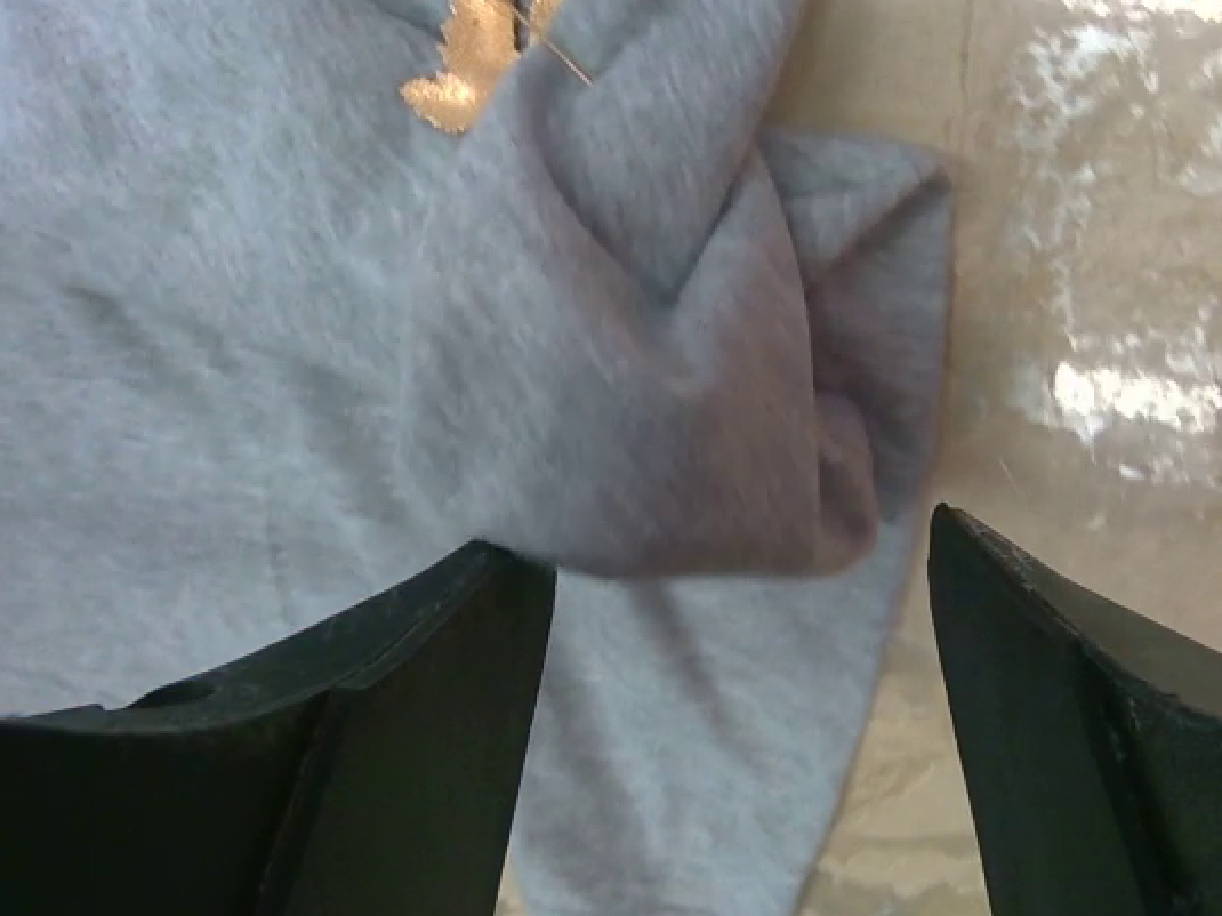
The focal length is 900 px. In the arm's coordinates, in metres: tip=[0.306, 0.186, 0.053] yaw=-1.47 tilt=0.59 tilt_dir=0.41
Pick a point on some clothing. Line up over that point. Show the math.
Clothing: at (752, 384)
Where the gripper would land: (738, 528)
Error right in the picture ≈ 0.003 m
Error up in the picture ≈ 0.025 m
Picture right, in the arm's axes = (cos(yaw), sin(yaw)) = (cos(-1.47), sin(-1.47)) = (0.101, -0.995)
Picture up, in the arm's axes = (-sin(yaw), cos(yaw)) = (0.995, 0.101)
Move = error right × picture right + error up × picture up = 0.003 × (0.101, -0.995) + 0.025 × (0.995, 0.101) = (0.025, 0.000) m
Goal = tip + move = (0.306, 0.186) + (0.025, 0.000) = (0.331, 0.186) m
Distance to move = √(0.025² + 0.000²) = 0.025 m
Already lined up (within 0.02 m)? 0.025 ≥ 0.02, so no
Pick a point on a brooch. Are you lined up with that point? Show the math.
Brooch: at (480, 44)
Where the gripper would land: (738, 528)
Error right in the picture ≈ -0.048 m
Error up in the picture ≈ 0.077 m
Picture right, in the arm's axes = (cos(yaw), sin(yaw)) = (cos(-1.47), sin(-1.47)) = (0.101, -0.995)
Picture up, in the arm's axes = (-sin(yaw), cos(yaw)) = (0.995, 0.101)
Move = error right × picture right + error up × picture up = -0.048 × (0.101, -0.995) + 0.077 × (0.995, 0.101) = (0.072, 0.056) m
Goal = tip + move = (0.306, 0.186) + (0.072, 0.056) = (0.378, 0.242) m
Distance to move = √(0.072² + 0.056²) = 0.091 m
Lined up (within 0.02 m)? 0.091 ≥ 0.02, so no
